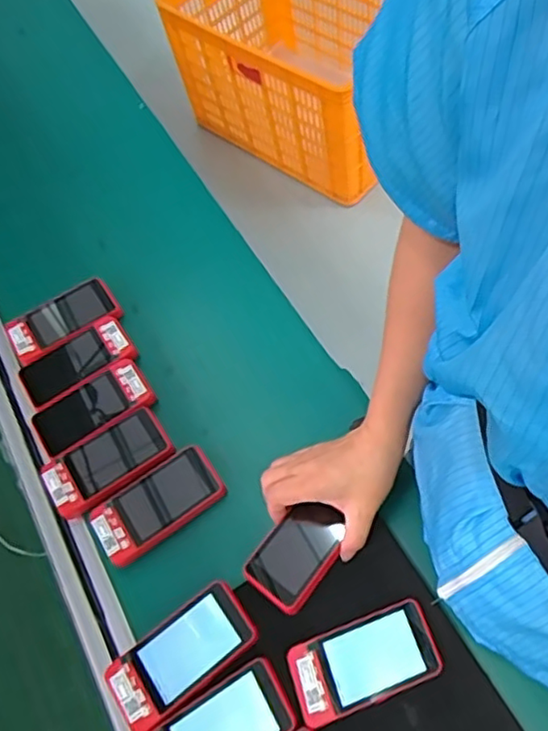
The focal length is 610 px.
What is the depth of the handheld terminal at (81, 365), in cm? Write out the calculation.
Opposite edges: (25, 390), (128, 335)
Actual size ≈ 12.9 cm
Size in the image = √((128 - 25)² + (390 - 335)²) = 117 px
Distance = focal length · actual size / size in the image = 610 · 12.9 / 117 = 67.3 cm
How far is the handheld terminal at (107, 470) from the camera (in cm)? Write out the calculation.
Opposite edges: (49, 498), (164, 429)
Actual size ≈ 13.5 cm
Size in the image = √((164 - 49)² + (498 - 429)²) = 134 px
Distance = focal length · actual size / size in the image = 610 · 13.5 / 134 = 61.5 cm
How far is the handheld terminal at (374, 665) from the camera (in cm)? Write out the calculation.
Opposite edges: (295, 693), (432, 634)
Actual size ≈ 12.5 cm
Size in the image = √((432 - 295)² + (693 - 634)²) = 149 px
Distance = focal length · actual size / size in the image = 610 · 12.5 / 149 = 51.2 cm
